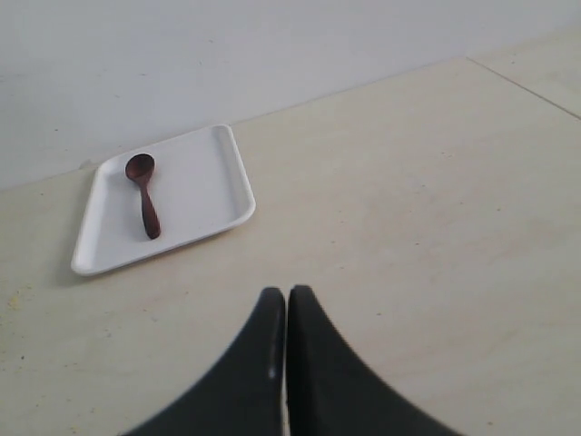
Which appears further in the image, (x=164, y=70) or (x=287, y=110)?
(x=287, y=110)

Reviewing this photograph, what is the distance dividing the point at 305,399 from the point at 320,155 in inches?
18.99

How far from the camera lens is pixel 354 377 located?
0.076m

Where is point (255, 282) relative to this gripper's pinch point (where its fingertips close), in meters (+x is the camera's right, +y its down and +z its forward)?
(-0.028, 0.042, 0.272)

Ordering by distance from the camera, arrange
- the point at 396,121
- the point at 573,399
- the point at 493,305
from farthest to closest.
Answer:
the point at 396,121, the point at 493,305, the point at 573,399

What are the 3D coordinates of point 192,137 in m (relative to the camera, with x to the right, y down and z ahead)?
(-0.140, -0.090, 0.657)

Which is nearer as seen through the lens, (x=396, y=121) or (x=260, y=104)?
(x=396, y=121)

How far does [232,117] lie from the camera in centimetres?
67.1

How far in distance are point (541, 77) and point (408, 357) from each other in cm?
44.9

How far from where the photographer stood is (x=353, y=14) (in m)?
0.613

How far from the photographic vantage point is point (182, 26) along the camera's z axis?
585mm

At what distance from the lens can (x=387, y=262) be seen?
1.234 ft

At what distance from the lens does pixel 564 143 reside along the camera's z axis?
17.85 inches

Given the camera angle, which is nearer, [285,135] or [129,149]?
[285,135]

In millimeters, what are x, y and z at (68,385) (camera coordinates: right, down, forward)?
(-170, 144, 348)

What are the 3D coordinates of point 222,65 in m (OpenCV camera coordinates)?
(-0.091, -0.185, 0.624)

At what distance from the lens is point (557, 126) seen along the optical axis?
0.479 meters

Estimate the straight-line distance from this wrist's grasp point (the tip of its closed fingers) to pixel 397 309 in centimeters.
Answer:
23.6

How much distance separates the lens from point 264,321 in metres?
0.095

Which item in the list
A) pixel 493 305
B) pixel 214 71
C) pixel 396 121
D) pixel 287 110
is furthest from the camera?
pixel 287 110

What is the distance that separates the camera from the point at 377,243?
39.7 centimetres

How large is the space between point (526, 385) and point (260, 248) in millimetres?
240

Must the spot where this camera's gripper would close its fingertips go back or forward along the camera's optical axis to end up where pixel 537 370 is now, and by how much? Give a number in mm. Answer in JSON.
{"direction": "forward", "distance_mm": 156}

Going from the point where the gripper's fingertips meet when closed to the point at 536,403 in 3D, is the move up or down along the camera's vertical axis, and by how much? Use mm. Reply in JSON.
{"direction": "down", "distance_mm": 86}

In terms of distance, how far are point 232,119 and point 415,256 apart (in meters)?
0.390

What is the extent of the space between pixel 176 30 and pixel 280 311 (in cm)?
56.4

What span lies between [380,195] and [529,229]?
0.446 ft
